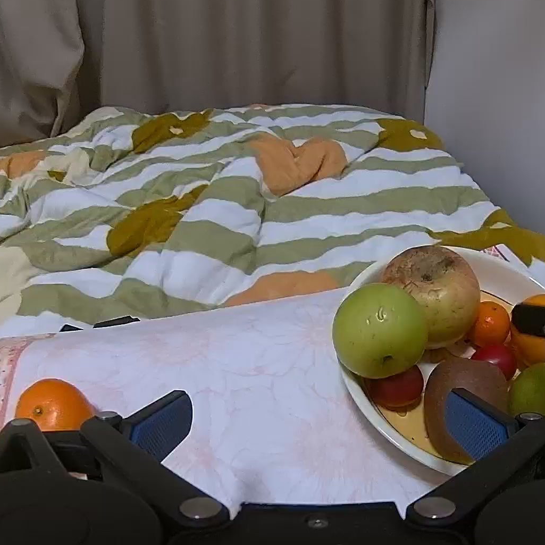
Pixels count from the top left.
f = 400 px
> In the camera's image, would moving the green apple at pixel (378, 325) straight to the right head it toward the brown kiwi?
yes
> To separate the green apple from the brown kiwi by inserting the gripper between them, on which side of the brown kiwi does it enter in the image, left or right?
left
